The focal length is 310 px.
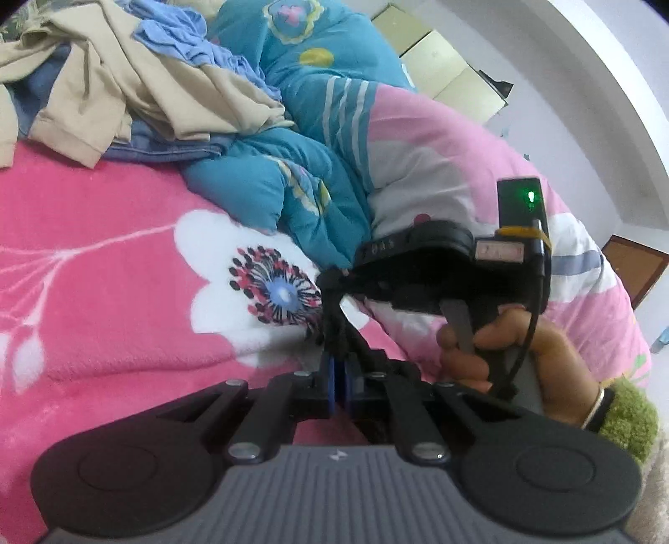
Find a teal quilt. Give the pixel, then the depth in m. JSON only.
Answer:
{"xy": [293, 176], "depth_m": 0.338}

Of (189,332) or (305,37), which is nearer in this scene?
(189,332)

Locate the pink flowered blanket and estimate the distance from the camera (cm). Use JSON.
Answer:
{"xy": [105, 293], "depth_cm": 13.2}

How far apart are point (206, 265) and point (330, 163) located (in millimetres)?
214

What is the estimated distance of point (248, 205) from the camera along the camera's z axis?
0.306 meters

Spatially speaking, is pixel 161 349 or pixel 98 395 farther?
pixel 161 349

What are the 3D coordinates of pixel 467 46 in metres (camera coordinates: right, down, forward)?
(1.089, -1.989, 1.854)

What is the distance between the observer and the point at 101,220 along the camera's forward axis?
0.160 metres

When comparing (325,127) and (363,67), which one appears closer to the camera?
(325,127)

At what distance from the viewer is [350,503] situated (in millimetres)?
46

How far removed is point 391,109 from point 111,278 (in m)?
0.343

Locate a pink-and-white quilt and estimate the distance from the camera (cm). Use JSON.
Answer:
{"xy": [439, 168], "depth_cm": 32.1}

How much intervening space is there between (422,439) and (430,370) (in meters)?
0.352

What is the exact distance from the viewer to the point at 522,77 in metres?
1.824

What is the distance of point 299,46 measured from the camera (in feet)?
1.377

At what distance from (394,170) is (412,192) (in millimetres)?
34

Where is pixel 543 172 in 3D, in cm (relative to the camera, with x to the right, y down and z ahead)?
(171.6, -94.1, 204.5)

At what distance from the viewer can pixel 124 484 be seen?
4.1cm

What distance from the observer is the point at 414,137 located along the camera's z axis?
32.8 cm

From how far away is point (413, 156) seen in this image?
332mm

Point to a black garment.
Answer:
(340, 335)
